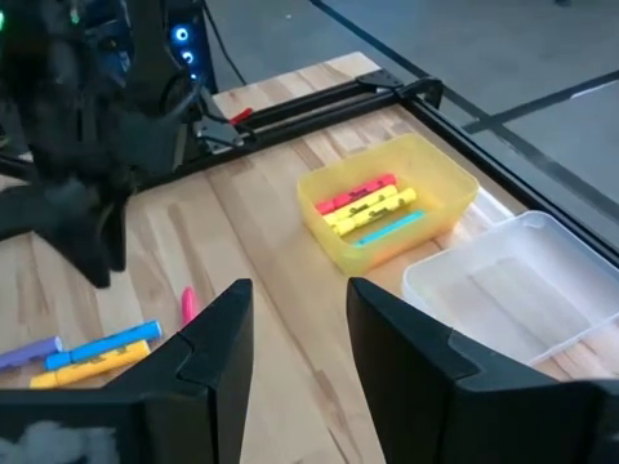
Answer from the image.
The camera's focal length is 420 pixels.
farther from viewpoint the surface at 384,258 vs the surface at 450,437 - the surface at 384,258
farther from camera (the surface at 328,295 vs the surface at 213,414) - the surface at 328,295
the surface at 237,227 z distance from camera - 55 centimetres
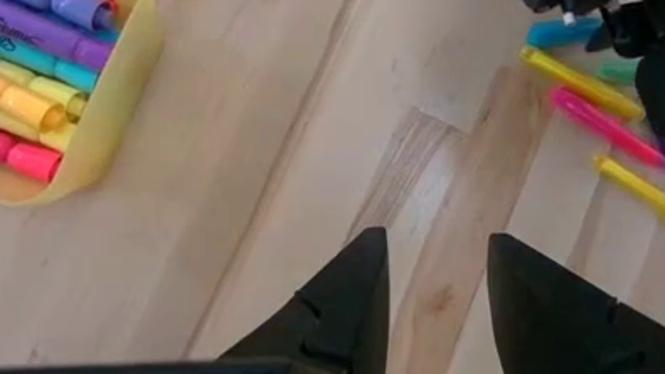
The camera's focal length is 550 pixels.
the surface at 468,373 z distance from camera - 32 centimetres
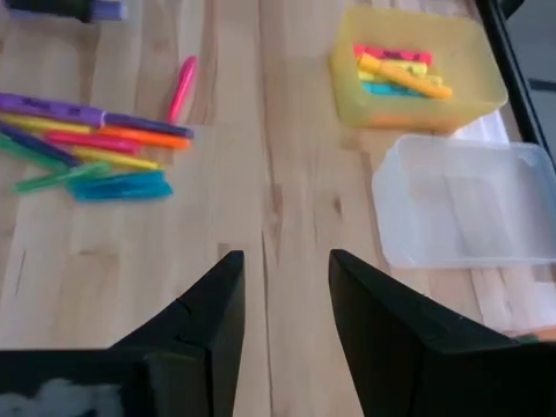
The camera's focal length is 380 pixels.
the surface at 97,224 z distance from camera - 33 centimetres
